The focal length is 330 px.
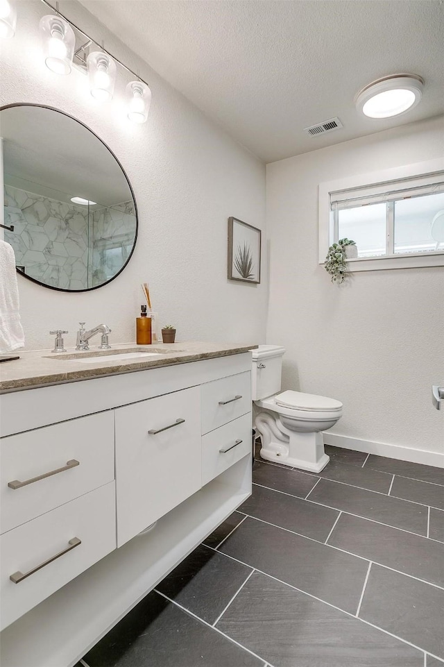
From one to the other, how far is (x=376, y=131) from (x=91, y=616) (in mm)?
3155

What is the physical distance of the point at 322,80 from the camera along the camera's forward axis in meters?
1.92

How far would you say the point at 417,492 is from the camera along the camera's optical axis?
1.94m

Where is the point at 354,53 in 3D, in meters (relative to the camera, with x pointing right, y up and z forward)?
(0.70, 1.46, 1.73)

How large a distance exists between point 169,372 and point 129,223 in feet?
3.06

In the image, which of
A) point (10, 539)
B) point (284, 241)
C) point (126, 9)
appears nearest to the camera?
point (10, 539)

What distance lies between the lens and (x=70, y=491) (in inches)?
32.8

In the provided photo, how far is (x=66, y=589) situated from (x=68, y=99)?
1.87 metres

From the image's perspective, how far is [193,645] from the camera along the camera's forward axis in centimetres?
101

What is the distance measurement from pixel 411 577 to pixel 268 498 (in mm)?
749

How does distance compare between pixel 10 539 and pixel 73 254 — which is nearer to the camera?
pixel 10 539

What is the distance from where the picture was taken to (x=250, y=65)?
5.93ft

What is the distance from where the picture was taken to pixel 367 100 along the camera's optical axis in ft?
6.63

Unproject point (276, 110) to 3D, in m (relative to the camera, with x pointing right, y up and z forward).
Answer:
(0.36, 1.48, 2.20)

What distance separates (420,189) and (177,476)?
2.52 meters

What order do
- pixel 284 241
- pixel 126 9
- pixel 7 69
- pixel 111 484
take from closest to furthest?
pixel 111 484
pixel 7 69
pixel 126 9
pixel 284 241

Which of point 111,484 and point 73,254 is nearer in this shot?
point 111,484

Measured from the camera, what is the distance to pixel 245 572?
4.32 ft

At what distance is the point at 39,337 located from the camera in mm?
1345

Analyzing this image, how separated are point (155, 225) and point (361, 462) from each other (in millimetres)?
2113

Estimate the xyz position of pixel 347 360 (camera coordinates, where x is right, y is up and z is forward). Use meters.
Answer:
(1.00, -0.22, 2.64)

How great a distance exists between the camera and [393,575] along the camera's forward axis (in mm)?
1308

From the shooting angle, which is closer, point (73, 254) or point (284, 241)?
point (73, 254)
